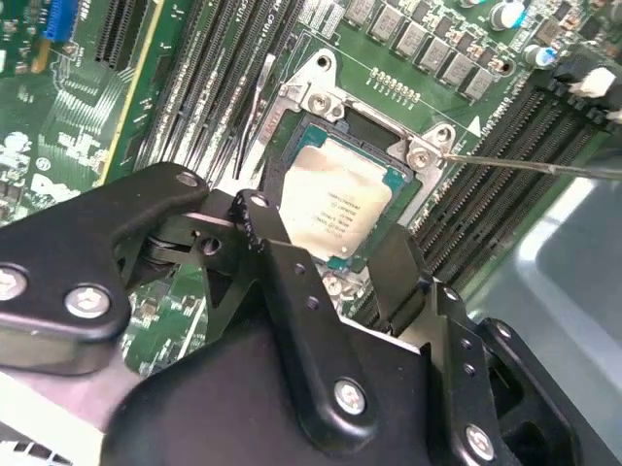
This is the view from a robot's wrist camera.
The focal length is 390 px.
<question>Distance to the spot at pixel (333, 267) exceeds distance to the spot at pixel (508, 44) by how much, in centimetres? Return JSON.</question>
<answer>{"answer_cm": 4}</answer>
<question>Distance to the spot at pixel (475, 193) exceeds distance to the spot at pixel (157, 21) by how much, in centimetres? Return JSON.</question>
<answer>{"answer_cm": 6}</answer>
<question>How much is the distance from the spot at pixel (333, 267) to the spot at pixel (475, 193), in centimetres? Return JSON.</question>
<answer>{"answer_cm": 7}</answer>
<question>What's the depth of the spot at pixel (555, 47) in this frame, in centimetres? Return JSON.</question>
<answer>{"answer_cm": 14}</answer>
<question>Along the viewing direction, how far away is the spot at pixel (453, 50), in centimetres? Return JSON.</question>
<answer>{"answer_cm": 14}</answer>
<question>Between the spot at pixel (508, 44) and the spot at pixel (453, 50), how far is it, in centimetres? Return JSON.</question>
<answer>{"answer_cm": 2}</answer>
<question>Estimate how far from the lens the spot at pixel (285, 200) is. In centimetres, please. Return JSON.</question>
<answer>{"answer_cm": 16}</answer>
